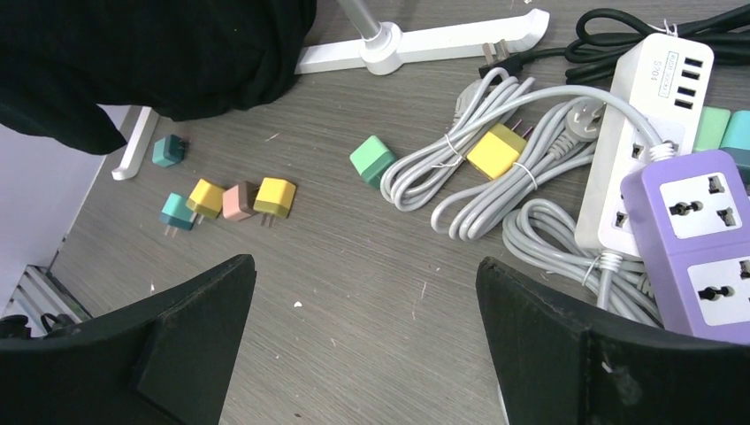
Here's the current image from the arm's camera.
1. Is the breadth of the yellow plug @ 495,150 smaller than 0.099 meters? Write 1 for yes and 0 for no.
1
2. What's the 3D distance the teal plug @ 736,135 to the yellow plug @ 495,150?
Estimated: 16.7 centimeters.
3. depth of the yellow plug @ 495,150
35.3 centimeters from the camera.
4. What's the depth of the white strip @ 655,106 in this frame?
26.2 centimeters.
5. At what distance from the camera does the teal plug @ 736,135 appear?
27.0 centimeters.
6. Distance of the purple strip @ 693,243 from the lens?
21.8 centimeters or so.
